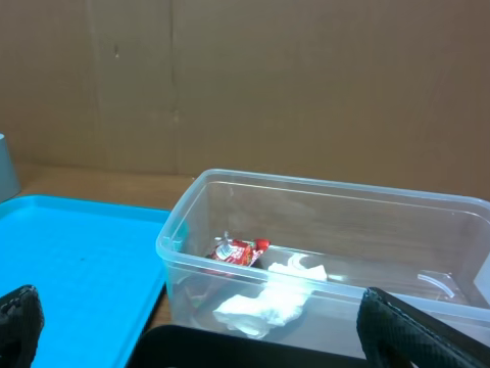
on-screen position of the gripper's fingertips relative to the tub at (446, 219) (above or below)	below
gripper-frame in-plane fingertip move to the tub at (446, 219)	right: 27 centimetres, then down: 11 centimetres
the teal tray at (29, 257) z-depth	41 centimetres
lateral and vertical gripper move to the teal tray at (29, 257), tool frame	left: 21 centimetres, then down: 18 centimetres
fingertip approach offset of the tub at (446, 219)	24 centimetres
